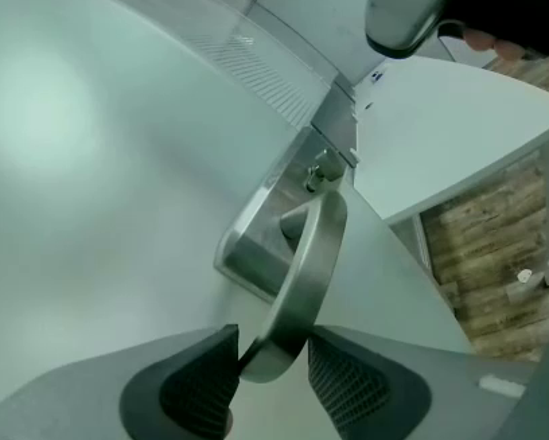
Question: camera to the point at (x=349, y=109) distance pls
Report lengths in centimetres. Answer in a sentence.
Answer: The depth of the point at (x=349, y=109) is 104.3 centimetres.

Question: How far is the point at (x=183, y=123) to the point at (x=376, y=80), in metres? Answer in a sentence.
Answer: The straight-line distance between the point at (x=183, y=123) and the point at (x=376, y=80) is 1.648 metres.

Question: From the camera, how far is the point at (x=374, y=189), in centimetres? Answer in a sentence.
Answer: The point at (x=374, y=189) has a depth from the camera of 54.5 centimetres.

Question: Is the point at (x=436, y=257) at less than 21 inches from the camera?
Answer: no

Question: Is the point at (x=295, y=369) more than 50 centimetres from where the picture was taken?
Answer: no

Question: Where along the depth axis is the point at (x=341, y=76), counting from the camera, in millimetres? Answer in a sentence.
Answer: The point at (x=341, y=76) has a depth from the camera of 1730 millimetres.

